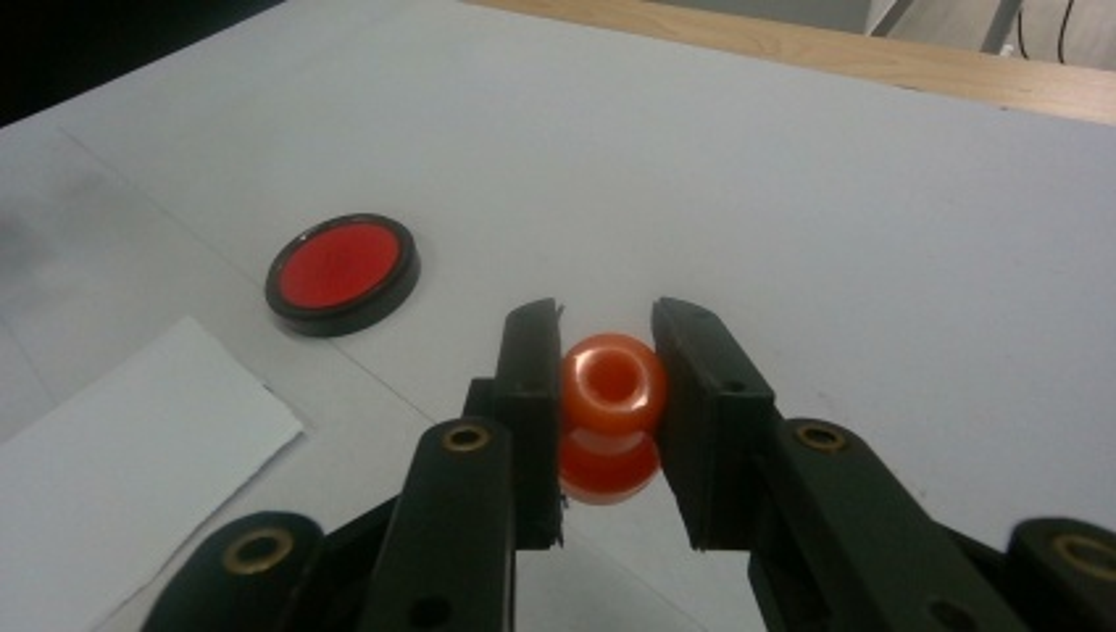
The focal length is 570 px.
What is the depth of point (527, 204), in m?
0.284
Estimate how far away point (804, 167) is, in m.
0.271
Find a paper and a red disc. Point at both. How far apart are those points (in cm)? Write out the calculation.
Paper: at (125, 467), depth ~ 21.3 cm
Red disc: at (343, 262), depth ~ 25.7 cm
Gap across the image ~ 10.5 cm
Depth gap = 25.7 - 21.3 = 4.4 cm
Straight-line distance = sqrt(gap across the image**2 + depth gap**2) = sqrt(10.5**2 + 4.4**2) = 11.4 cm
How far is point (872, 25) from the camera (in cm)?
146.5
